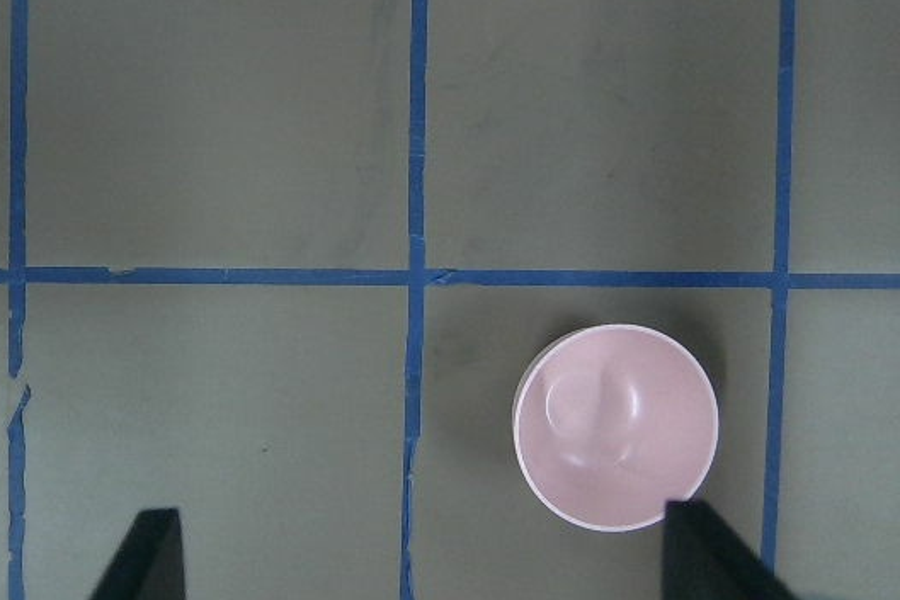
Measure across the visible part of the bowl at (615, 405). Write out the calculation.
Physical span ≈ 12.0 cm
Opposite edges: (615, 325), (615, 531)
Apparent span = 531 - 325 = 206 px
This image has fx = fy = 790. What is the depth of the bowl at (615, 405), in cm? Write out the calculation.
Distance = focal length * physical span / apparent span = 790 * 12.0 / 206 = 46.0 cm
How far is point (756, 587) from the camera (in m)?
0.114
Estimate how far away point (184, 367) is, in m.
0.486
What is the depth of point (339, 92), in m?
0.484
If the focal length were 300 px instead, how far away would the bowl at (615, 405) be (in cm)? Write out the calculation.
Distance = focal length * physical span / apparent span = 300 * 12.0 / 206 = 17.5 cm
